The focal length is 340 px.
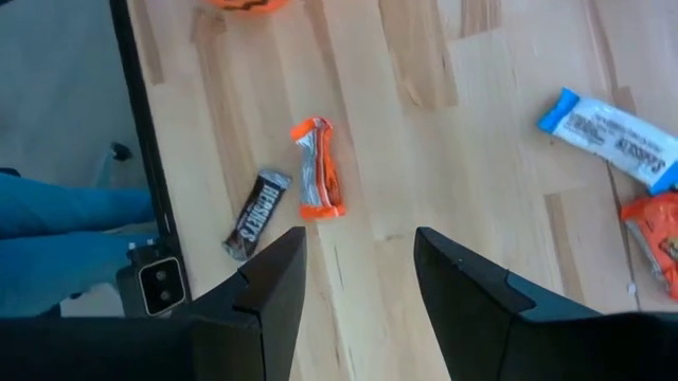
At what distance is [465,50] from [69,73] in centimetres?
166.3

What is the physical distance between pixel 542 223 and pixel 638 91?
4.29 inches

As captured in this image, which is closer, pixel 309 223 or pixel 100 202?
pixel 309 223

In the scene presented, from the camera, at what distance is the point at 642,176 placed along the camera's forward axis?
0.731 ft

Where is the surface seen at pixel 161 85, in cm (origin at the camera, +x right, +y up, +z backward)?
(-16.7, 9.8, -32.7)

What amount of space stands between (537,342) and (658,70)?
277 millimetres

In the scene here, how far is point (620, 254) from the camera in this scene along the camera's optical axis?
241 mm

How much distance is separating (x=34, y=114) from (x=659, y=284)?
1952 mm

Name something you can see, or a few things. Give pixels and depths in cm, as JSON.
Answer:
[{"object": "brown candy", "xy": [256, 215], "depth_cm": 29.7}, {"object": "orange candy", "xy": [319, 183], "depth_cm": 27.3}]

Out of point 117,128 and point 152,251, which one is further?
point 117,128

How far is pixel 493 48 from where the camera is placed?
0.254 metres

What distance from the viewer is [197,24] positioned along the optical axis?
31.4 centimetres

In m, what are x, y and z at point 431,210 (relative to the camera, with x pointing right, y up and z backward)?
(0.074, -0.017, -0.272)

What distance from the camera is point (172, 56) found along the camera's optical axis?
1.056 ft

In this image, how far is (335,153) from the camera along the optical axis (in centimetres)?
28.8

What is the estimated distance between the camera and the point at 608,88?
0.778 feet

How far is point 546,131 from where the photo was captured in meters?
0.242
